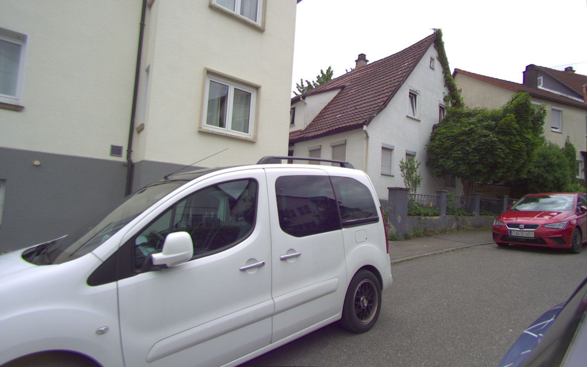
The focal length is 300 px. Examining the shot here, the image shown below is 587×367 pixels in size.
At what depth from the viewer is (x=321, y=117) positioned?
49.5ft

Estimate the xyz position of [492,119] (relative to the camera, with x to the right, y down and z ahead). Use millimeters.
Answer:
(7701, -2225, 11543)

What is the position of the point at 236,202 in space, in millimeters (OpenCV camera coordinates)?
(-480, 196, 2754)

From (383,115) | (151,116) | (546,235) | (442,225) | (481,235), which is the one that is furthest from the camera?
(383,115)

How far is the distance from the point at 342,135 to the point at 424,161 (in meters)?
4.01

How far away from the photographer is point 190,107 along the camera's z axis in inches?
265

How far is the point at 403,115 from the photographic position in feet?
41.1

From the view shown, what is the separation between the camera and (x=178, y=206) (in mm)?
2348

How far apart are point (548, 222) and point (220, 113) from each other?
8275mm

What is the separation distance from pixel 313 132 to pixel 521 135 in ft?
25.5

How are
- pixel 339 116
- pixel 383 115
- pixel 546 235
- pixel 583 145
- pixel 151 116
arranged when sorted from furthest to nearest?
1. pixel 583 145
2. pixel 339 116
3. pixel 383 115
4. pixel 546 235
5. pixel 151 116

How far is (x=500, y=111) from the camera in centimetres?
1176

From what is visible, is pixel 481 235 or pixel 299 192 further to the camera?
pixel 481 235

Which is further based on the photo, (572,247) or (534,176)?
(534,176)

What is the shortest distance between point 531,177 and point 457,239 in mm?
7866

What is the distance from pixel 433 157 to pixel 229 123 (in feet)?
31.0

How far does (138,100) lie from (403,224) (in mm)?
8293

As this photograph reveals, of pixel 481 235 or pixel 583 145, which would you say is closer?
pixel 481 235

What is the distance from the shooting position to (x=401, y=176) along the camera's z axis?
12.2m

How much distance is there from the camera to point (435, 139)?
12.9 m

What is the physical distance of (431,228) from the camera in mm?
10540

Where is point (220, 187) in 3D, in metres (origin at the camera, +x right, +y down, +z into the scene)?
(-0.54, 0.05, 2.37)

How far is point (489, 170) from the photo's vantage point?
38.1ft
